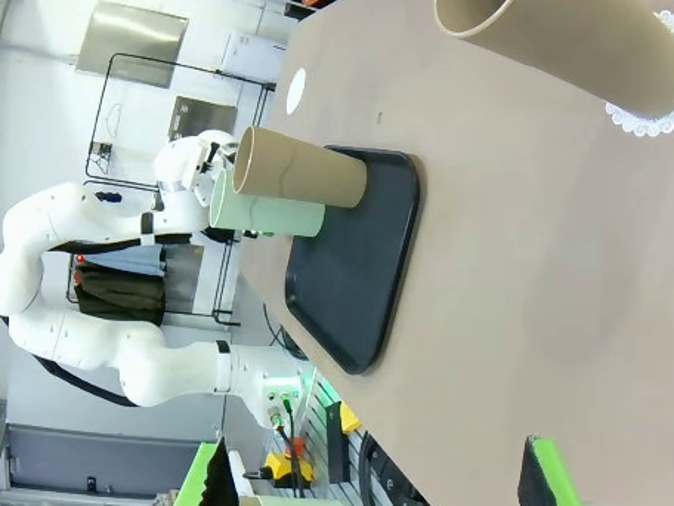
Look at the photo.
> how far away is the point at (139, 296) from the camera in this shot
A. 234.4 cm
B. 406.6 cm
B. 406.6 cm
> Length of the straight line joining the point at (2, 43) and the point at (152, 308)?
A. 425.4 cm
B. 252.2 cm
B. 252.2 cm
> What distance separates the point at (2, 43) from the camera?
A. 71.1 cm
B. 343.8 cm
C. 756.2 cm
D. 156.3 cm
B. 343.8 cm
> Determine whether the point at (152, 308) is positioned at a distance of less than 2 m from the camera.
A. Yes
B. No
B. No
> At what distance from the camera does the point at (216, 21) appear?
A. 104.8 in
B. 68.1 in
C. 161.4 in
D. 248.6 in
C. 161.4 in
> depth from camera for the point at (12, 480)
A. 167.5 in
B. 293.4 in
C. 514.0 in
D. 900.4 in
A. 167.5 in
